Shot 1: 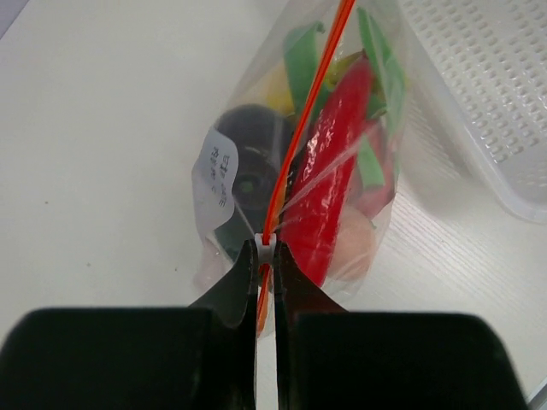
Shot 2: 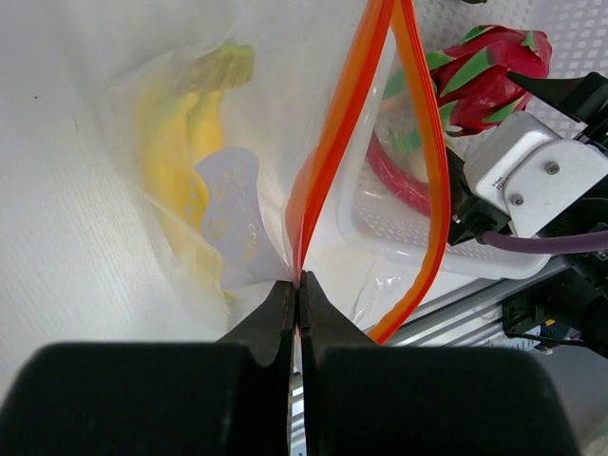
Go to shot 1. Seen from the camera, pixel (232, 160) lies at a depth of 18.1 cm.
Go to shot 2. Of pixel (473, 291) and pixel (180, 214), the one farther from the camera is pixel (473, 291).
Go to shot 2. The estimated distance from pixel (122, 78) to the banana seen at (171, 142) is 6.6 cm.
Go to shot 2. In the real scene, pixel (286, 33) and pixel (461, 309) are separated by 41.6 cm, point to point.
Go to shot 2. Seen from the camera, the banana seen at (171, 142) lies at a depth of 32.1 cm.
